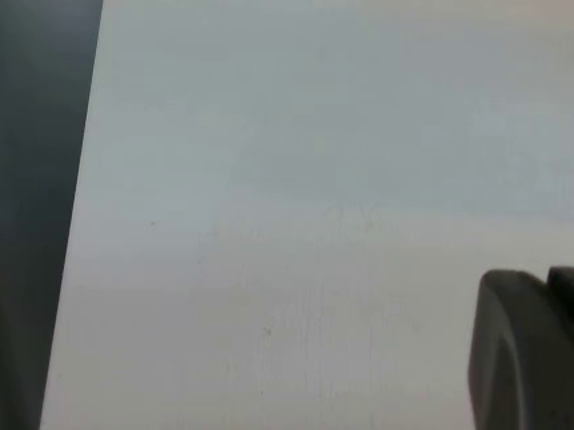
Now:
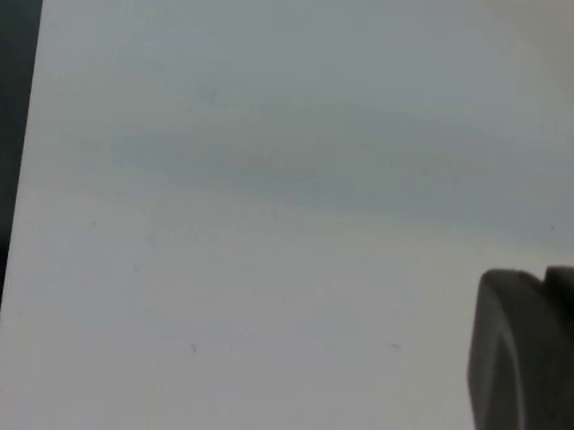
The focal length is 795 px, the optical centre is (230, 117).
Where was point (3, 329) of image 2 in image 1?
[60, 313]
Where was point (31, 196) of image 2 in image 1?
[86, 196]
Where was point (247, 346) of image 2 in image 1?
[326, 320]
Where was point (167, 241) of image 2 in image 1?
[229, 228]
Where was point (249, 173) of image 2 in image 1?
[310, 168]
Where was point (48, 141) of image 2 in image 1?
[102, 151]
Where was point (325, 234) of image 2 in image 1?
[397, 216]
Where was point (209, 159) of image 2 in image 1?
[267, 158]
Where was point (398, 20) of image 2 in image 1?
[443, 42]
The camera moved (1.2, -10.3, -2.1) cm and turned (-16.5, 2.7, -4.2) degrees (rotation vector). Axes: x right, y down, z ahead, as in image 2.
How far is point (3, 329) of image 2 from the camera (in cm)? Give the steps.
In image 1: (60, 313)
Lens distortion: small
Corrected for the turn = (60, 313) rotated by (16.5, -2.7, 4.2) degrees = (20, 67)
Shift in y = 67 - 329 = -262 px
Pixels from centre = 67 - 117 = -50 px
Depth = (focal length · move down - pixels from centre · move ahead) / shift = (795 · (-10.3) - (-50) · (-2.1)) / (-262) = (-8188.5 - 105) / (-262) = -8293.5 / (-262) = 31.7 cm
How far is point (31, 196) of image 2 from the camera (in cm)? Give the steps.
In image 1: (86, 196)
Lens distortion: small
Corrected for the turn = (86, 196) rotated by (16.5, -2.7, 4.2) degrees = (47, -48)
Shift in y = -48 - 196 = -244 px
Pixels from centre = -48 - 117 = -165 px
Depth = (focal length · move down - pixels from centre · move ahead) / shift = (795 · (-10.3) - (-165) · (-2.1)) / (-244) = (-8188.5 - 346.5) / (-244) = -8535 / (-244) = 35.0 cm
